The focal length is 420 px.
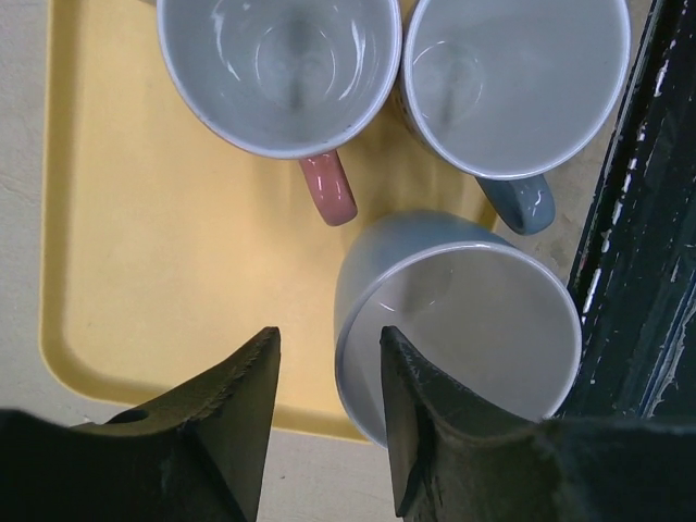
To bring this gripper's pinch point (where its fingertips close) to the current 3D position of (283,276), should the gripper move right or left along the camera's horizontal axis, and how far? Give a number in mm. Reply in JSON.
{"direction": "left", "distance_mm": 30}

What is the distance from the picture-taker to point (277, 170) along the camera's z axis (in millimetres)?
213

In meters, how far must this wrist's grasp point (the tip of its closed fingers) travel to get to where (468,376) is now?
0.063

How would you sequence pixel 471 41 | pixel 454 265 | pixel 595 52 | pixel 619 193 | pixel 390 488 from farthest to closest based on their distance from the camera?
pixel 390 488 → pixel 619 193 → pixel 454 265 → pixel 471 41 → pixel 595 52

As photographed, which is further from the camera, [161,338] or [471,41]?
[161,338]

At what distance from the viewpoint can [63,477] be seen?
3.9 centimetres

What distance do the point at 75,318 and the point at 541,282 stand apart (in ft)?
0.767

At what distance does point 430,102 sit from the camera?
19.9 cm

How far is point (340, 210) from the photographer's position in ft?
0.505

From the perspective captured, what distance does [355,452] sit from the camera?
0.906 feet

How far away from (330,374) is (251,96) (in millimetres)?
162

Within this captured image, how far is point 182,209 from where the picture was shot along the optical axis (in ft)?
0.708

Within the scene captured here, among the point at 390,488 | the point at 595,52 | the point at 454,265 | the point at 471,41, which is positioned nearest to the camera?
the point at 595,52

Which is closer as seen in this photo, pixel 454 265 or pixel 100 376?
pixel 454 265

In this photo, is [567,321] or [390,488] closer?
[567,321]

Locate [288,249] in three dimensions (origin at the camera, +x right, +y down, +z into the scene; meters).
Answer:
(-0.035, -0.008, 0.227)

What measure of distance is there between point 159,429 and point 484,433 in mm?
48

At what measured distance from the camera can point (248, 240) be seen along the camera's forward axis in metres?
0.224

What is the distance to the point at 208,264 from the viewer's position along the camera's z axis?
22.6cm

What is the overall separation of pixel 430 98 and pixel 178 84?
120 mm

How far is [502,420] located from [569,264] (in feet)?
0.672

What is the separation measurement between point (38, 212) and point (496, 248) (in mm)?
223

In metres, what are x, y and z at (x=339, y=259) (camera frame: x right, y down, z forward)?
(-0.007, -0.003, 0.231)

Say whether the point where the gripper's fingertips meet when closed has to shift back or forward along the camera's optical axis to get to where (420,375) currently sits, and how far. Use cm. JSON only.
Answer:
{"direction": "back", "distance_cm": 5.1}

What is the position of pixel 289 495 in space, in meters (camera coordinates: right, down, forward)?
(-0.043, 0.156, 0.284)

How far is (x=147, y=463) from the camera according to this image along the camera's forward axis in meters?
0.048

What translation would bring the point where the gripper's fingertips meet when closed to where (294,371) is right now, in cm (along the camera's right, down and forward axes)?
(-2.7, 3.8, 10.2)
